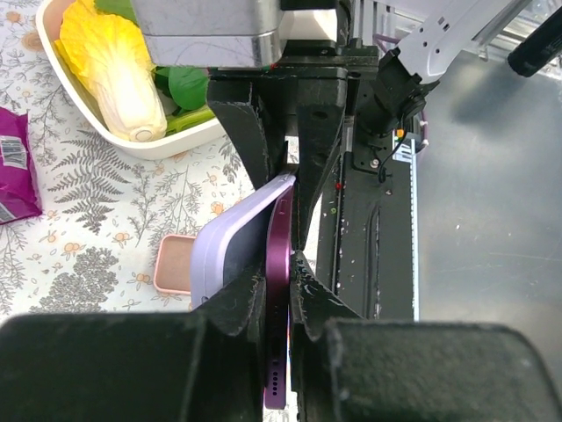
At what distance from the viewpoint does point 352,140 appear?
1.882 feet

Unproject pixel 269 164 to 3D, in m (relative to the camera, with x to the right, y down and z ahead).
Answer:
(-0.007, -0.027, 0.187)

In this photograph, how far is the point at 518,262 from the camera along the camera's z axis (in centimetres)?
57.4

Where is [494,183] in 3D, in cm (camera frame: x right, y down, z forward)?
(38.9, -5.6, 62.1)

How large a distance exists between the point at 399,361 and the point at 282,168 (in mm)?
183

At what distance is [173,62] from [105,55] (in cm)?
40.3

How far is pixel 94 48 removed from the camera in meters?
0.426

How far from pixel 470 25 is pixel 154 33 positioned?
1.384 feet

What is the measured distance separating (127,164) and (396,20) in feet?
2.020

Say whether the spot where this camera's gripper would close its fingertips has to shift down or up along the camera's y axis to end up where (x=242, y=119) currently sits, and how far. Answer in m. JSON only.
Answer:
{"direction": "up", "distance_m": 0.063}

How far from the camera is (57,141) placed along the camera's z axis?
470 mm

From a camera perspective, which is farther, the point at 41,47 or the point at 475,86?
the point at 475,86

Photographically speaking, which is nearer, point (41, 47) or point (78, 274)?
point (78, 274)

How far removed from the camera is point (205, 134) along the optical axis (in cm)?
46.4

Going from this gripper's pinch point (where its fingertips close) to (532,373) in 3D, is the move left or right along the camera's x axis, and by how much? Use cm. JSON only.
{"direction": "right", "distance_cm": 2.4}

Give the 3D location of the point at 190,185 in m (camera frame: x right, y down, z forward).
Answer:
(-0.132, -0.041, 0.492)

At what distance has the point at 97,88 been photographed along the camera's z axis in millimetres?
426

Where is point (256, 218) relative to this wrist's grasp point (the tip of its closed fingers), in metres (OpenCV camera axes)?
(-0.008, -0.018, -0.012)

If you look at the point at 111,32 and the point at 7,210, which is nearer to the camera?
the point at 7,210

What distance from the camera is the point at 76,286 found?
1.363 ft

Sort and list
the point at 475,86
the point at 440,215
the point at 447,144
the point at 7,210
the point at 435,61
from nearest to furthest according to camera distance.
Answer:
the point at 7,210 → the point at 435,61 → the point at 440,215 → the point at 447,144 → the point at 475,86

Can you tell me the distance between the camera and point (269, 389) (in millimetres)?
112

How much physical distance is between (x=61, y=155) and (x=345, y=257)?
424 mm

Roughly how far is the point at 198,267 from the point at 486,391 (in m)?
0.091

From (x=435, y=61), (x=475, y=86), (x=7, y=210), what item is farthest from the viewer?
(x=475, y=86)

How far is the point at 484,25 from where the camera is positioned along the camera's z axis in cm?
39.6

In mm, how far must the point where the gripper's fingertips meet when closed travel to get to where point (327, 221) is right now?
383
